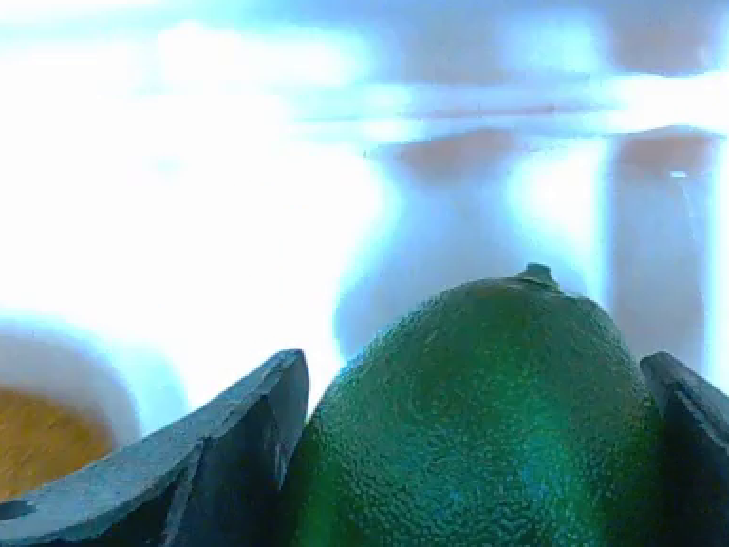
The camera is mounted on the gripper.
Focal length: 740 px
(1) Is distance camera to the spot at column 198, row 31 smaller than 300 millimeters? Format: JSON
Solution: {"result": true}
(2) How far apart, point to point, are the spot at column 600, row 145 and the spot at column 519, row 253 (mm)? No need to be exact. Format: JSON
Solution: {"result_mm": 29}
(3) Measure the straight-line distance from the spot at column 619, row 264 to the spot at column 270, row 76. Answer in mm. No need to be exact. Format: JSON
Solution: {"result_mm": 85}
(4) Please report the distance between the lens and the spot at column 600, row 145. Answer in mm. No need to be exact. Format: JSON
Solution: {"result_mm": 153}
